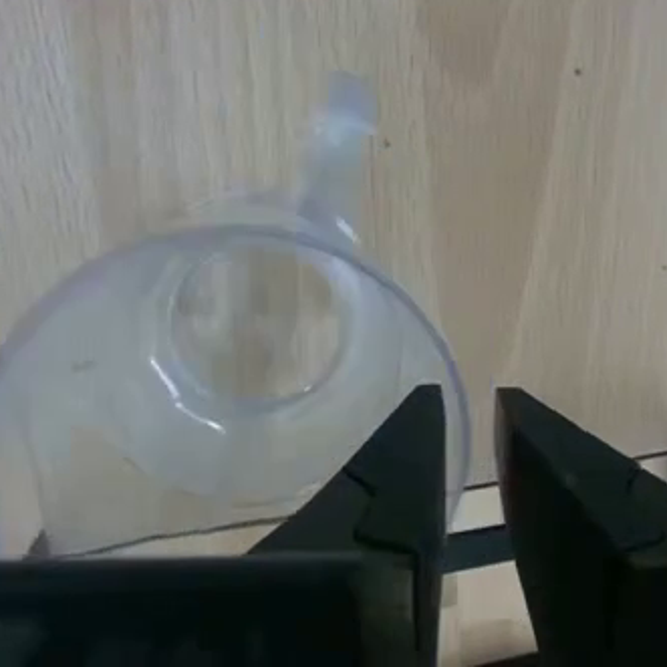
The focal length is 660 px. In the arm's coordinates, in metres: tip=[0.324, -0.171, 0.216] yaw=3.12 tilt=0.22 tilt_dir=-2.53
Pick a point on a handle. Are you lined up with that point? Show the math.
Handle: pixel (327, 134)
Where the gripper would land: (410, 306)
Error right in the image ~ -0.022 m
Error up in the image ~ 0.047 m
Image right, in the arm's axes = (cos(yaw), sin(yaw)) = (cos(3.12), sin(3.12)) = (-1.000, 0.022)
Image up, in the arm's axes = (-sin(yaw), cos(yaw)) = (-0.022, -1.000)
Move = error right * image right + error up * image up = -0.022 * (-1.000, 0.022) + 0.047 * (-0.022, -1.000) = (0.021, -0.047) m
Goal = tip + move = (0.324, -0.171) + (0.021, -0.047) = (0.345, -0.218) m
Distance to move = sqrt(0.021**2 + (-0.047)**2) = 0.051 m
Lined up (within 0.02 m)? 0.051 >= 0.02, so no
